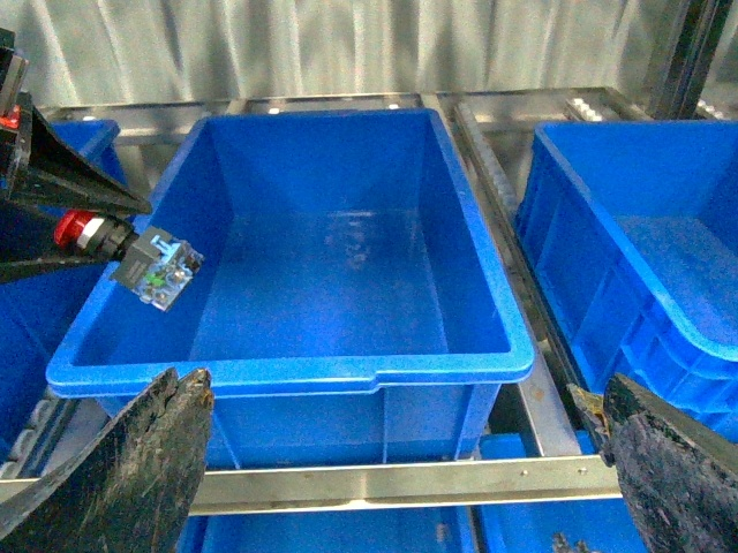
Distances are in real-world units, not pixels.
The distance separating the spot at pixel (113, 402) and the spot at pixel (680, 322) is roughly 44.2 cm.
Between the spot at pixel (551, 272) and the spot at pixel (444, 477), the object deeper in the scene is the spot at pixel (551, 272).
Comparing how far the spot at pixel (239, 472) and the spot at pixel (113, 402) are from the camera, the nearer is the spot at pixel (113, 402).
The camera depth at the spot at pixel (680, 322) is 35.8 cm.
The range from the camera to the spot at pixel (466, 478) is 40.0 cm.
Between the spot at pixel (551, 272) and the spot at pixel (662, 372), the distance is 22.9 cm.
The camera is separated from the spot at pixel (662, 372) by 38.1 cm.
